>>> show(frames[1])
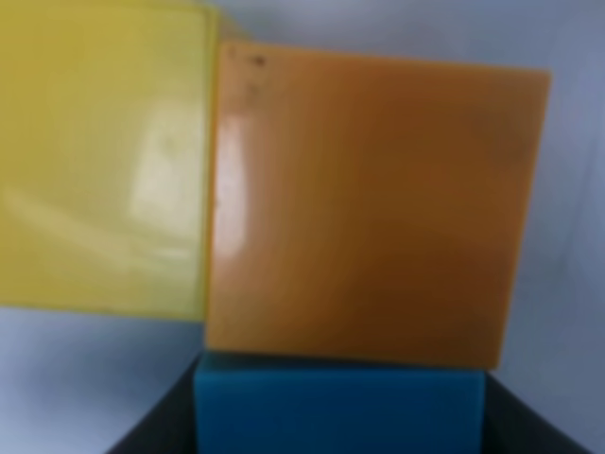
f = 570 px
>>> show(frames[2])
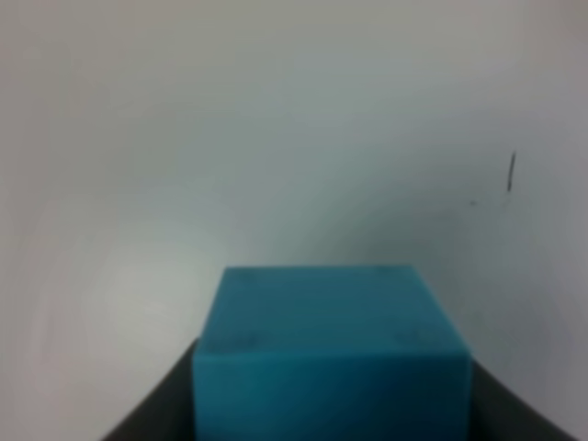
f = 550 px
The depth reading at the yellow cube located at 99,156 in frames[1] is 78mm.
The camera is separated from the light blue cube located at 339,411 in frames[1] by 83mm.
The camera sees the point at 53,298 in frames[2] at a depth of 275mm.
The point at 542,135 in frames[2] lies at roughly 282mm from the camera.
